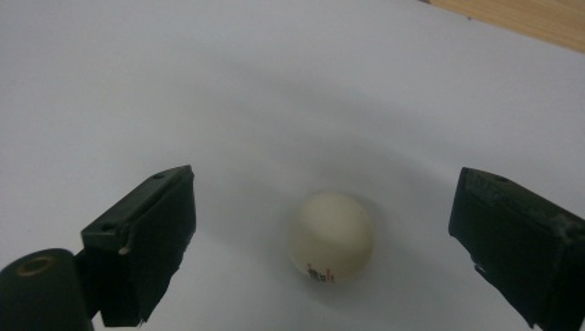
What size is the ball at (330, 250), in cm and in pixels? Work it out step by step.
Actual span ≈ 3.7 cm
Edges: (330, 193), (330, 282)
Apparent span = 282 − 193 = 89 px
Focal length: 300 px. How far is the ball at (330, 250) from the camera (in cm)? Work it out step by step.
Depth = focal length × actual span / apparent span = 300 × 3.7 / 89 = 12.5 cm
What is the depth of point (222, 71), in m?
0.193
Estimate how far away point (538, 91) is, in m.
0.189
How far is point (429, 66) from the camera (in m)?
0.195
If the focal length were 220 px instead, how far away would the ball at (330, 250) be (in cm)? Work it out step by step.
Depth = focal length × actual span / apparent span = 220 × 3.7 / 89 = 9.1 cm
